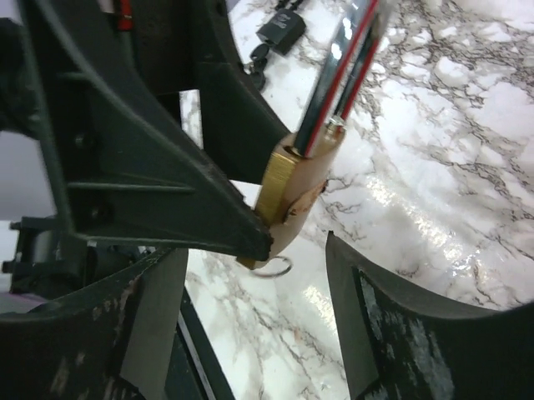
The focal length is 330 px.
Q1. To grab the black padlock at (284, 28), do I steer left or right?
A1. Pretty sure it's right.

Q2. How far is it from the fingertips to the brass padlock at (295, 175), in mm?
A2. Around 50 millimetres, I'd say.

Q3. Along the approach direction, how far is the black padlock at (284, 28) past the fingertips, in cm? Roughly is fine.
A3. Approx. 36 centimetres.

